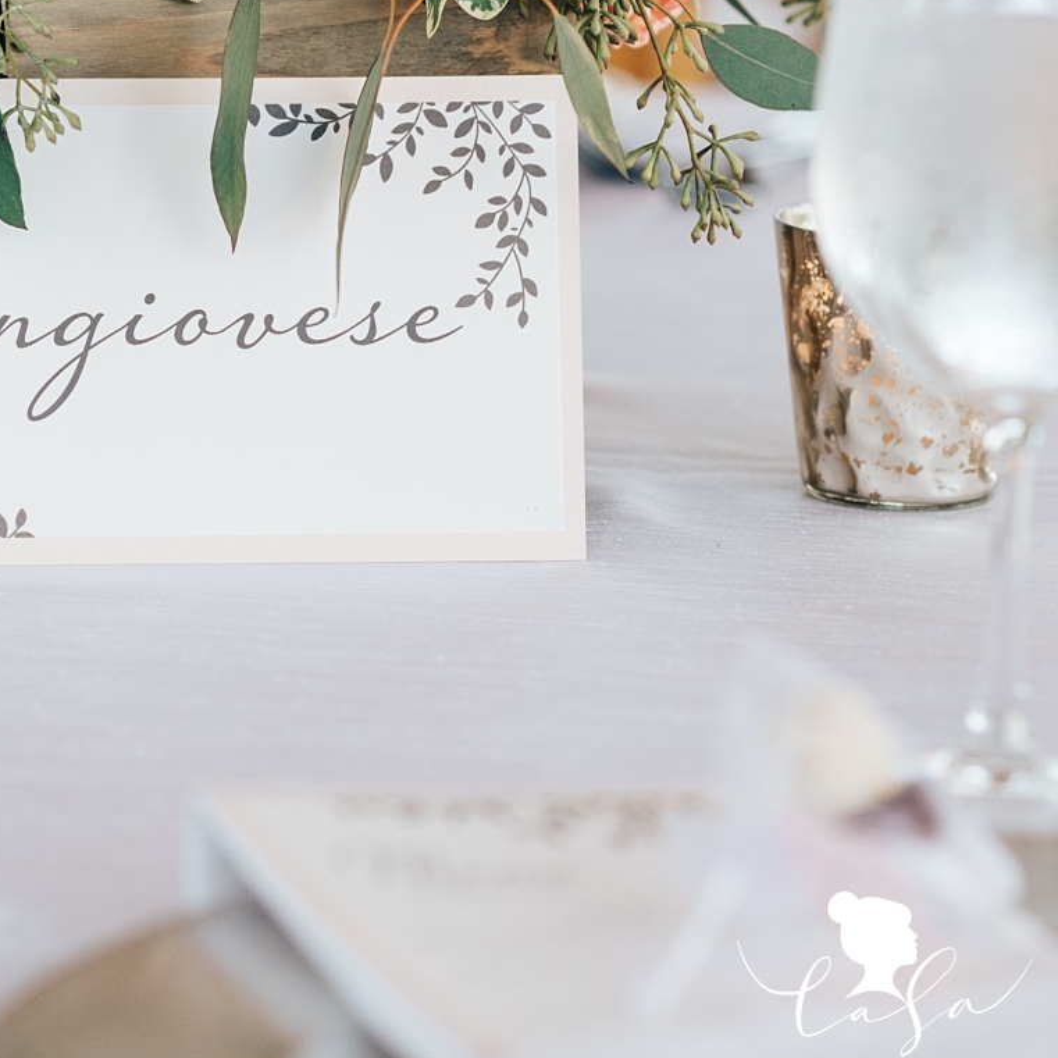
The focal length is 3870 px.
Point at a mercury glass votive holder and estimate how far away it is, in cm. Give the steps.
Pixel: (866, 401)
Edge pixels: (776, 216), (933, 508)
Apparent size = √((933 − 776)² + (508 − 216)²) = 332 px
Physical size ≈ 8.0 cm
Depth = focal length × physical size ÷ apparent size = 3870 × 8.0 ÷ 332 = 93.3 cm
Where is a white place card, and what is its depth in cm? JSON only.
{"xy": [143, 345], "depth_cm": 91.6}
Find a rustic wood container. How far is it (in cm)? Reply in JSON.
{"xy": [193, 38], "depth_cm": 91.8}
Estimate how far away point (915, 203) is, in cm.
72.8
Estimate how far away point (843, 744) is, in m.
0.636
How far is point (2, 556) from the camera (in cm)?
90.0
